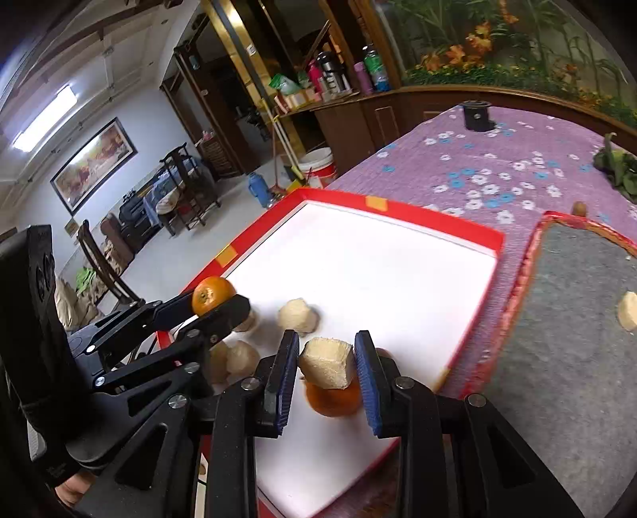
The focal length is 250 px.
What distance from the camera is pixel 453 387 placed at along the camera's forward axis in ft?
0.422

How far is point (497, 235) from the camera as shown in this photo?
160 mm

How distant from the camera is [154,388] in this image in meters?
0.075

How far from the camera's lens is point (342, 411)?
120 millimetres

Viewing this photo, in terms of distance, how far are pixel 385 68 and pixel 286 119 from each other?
1.022 m

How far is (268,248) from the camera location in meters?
0.293

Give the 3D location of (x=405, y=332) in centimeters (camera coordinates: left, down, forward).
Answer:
(-5.6, 4.1, 16.3)

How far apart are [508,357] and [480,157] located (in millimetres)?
325

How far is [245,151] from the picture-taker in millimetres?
3352

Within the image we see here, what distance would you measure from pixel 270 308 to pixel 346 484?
163mm

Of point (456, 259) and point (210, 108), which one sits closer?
point (456, 259)

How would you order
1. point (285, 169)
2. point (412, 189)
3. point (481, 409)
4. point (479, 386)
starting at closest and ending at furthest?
point (481, 409), point (479, 386), point (412, 189), point (285, 169)

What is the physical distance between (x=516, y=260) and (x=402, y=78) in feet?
4.847

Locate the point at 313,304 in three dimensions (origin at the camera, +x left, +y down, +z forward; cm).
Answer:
(0.9, 2.6, 20.9)

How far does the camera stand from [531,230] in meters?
0.182

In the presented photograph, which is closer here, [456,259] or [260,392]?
[260,392]

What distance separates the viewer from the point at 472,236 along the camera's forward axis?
0.182m
